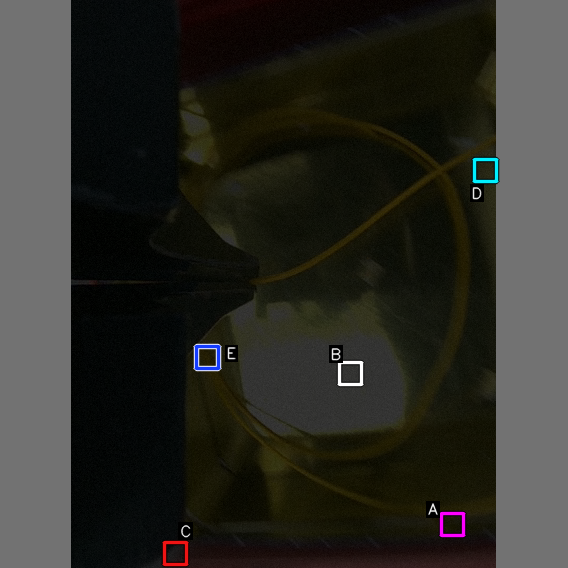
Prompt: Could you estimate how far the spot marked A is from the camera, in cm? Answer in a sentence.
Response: The distance between the lens and the spot marked A is 14.0 cm.

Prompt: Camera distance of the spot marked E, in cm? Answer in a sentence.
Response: The camera's distance to the spot marked E comes out to 20.5 cm.

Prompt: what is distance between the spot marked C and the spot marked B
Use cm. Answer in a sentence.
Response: Measured in 3D, the distance from the spot marked C to the spot marked B is 10.4 cm.

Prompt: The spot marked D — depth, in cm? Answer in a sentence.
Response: The photo places the spot marked D at a depth of 16.7 cm.

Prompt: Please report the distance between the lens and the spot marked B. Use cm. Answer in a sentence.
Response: The spot marked B appears at a camera distance of 18.9 cm.

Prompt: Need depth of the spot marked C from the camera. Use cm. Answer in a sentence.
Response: The depth of the spot marked C is 16.6 cm.

